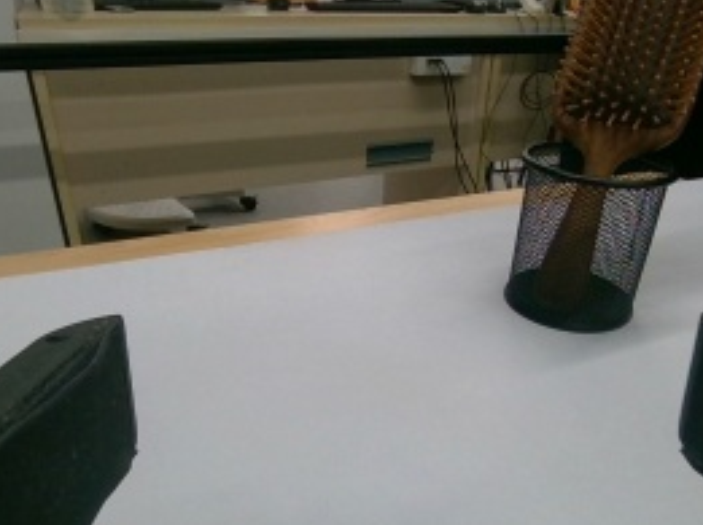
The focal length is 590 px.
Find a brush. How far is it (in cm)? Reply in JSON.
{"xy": [628, 76], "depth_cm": 34.9}
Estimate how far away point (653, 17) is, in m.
0.338
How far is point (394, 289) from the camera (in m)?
0.414
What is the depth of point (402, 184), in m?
2.106
